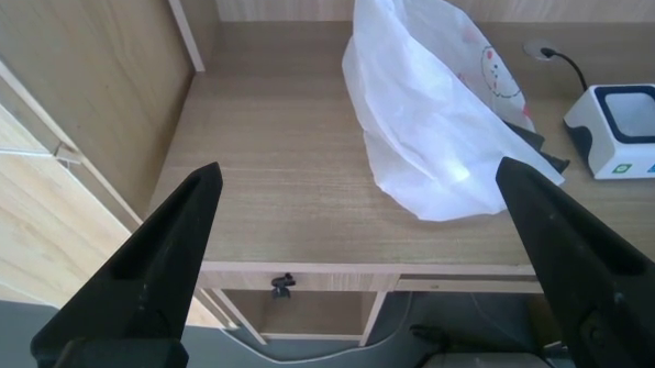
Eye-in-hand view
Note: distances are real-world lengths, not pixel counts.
(1) How much is the distance from the spot at (339, 42) to the spot at (337, 115)?
Solution: approximately 0.174 metres
(2) Pick the farther one: the spot at (337, 115) or the spot at (339, 42).
Solution: the spot at (339, 42)
(3) If you measured from the camera, would the spot at (610, 278) or the spot at (79, 208) be closer?
Solution: the spot at (610, 278)
(4) Compute the depth of the spot at (243, 185) in camera coordinates.
Solution: approximately 0.460 metres
